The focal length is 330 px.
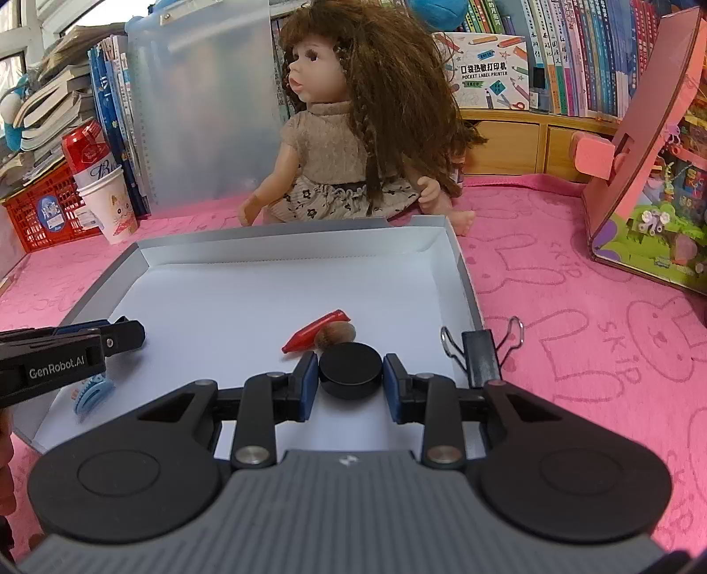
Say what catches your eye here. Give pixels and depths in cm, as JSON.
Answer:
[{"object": "binder clip", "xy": [481, 356], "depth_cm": 13.8}, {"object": "blue hair clip", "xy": [93, 392], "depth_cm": 16.8}, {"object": "red crayon", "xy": [316, 336], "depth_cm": 19.3}, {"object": "black disc", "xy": [351, 369], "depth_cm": 15.0}]

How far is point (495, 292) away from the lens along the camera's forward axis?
8.67 inches

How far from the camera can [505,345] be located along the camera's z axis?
18.3 cm

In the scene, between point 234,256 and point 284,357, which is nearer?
point 284,357

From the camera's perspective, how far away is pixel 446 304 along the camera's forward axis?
20.6 centimetres

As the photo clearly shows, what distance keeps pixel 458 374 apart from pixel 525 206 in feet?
0.78

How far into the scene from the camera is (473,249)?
0.27 m

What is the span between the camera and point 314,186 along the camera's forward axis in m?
0.33

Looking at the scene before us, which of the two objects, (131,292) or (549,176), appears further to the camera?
(549,176)

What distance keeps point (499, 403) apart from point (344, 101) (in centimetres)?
27.5

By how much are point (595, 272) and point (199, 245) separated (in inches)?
13.85

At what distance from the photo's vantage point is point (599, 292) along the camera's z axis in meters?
0.20

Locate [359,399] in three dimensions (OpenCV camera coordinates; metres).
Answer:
(0.005, 0.058, 0.155)

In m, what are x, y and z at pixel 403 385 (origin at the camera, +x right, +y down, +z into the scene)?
(0.017, 0.033, 0.102)

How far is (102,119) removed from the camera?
1.133ft

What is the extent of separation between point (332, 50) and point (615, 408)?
328mm

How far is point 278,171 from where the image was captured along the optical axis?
1.013 ft

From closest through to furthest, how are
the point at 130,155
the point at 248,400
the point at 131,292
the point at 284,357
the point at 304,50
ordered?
the point at 248,400 < the point at 284,357 < the point at 304,50 < the point at 131,292 < the point at 130,155
